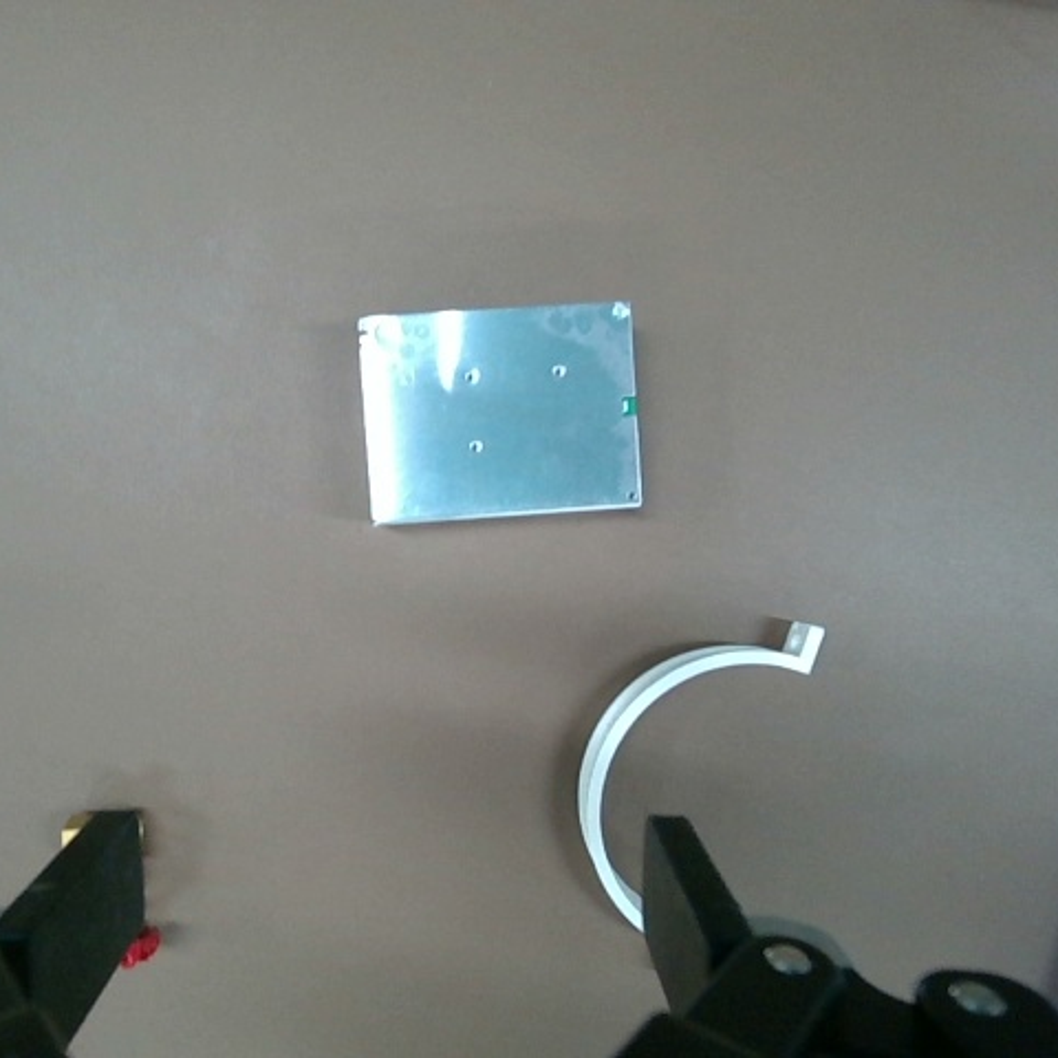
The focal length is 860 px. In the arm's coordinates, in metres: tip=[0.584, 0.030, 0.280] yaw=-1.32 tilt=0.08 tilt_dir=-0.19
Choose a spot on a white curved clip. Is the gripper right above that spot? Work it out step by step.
White curved clip: at (799, 651)
Going straight down, the gripper lands at: (408, 650)
Error right in the picture ≈ 0.200 m
Error up in the picture ≈ -0.002 m
Picture right, in the arm's axes = (cos(yaw), sin(yaw)) = (cos(-1.32), sin(-1.32)) = (0.248, -0.969)
Picture up, in the arm's axes = (-sin(yaw), cos(yaw)) = (0.969, 0.248)
Move = error right * picture right + error up * picture up = 0.200 * (0.248, -0.969) + (-0.002) * (0.969, 0.248) = (0.048, -0.194) m
Target = tip + move = (0.584, 0.030) + (0.048, -0.194) = (0.632, -0.164) m
Distance to move = sqrt(0.048^2 + (-0.194)^2) = 0.200 m
Lined up (within 0.02 m)? 0.200 >= 0.02, so no
